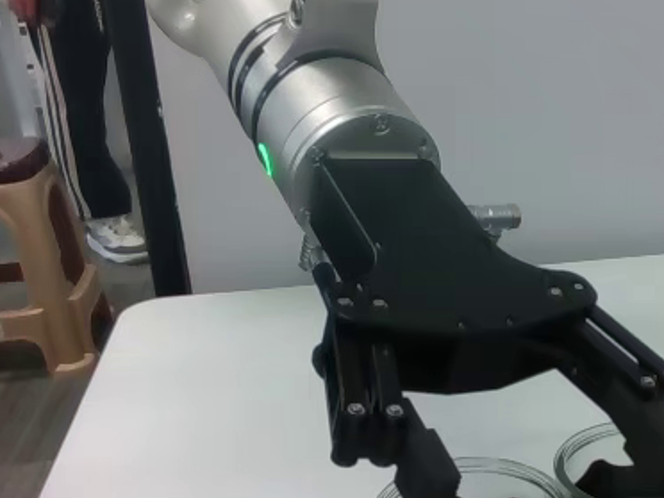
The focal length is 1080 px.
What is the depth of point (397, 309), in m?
0.324
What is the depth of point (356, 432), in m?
0.305
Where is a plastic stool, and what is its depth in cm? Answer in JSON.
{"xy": [4, 179], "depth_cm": 231.9}
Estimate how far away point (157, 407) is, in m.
0.603
